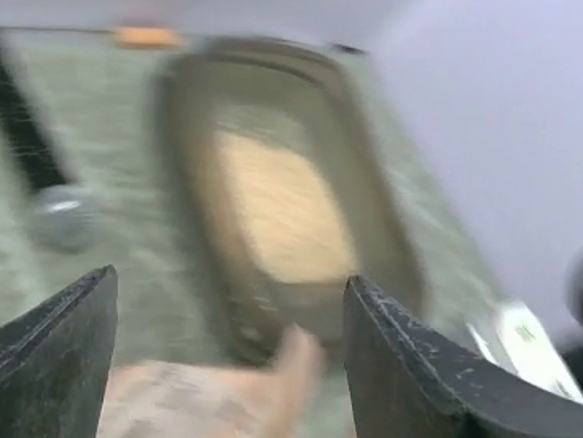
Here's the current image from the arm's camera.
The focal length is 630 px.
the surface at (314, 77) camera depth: 0.767 m
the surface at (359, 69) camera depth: 1.008 m
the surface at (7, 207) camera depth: 0.526 m
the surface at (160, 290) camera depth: 0.578 m
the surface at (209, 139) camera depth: 0.580 m
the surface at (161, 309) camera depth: 0.567 m
